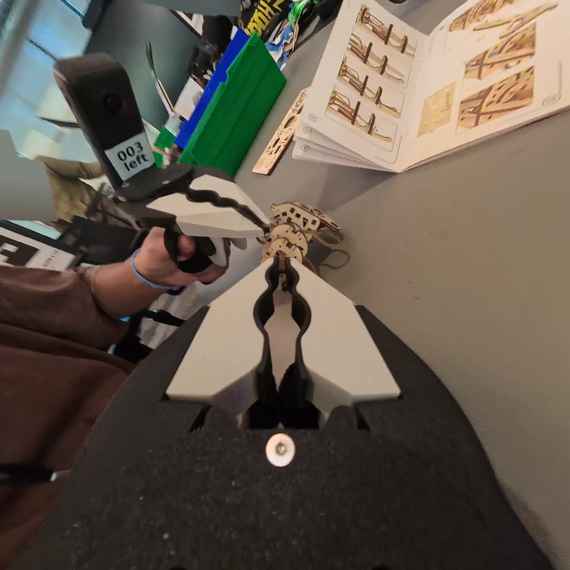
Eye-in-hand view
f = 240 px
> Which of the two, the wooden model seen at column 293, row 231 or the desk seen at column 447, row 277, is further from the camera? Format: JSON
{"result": "wooden model"}
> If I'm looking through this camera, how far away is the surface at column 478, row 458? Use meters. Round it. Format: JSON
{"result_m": 0.05}
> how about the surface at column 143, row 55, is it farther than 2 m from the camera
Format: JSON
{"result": true}
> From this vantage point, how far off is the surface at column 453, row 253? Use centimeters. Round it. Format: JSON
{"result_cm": 14}
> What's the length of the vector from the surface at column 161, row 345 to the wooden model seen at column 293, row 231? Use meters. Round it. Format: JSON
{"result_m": 0.12}
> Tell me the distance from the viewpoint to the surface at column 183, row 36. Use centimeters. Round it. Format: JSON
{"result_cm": 294}
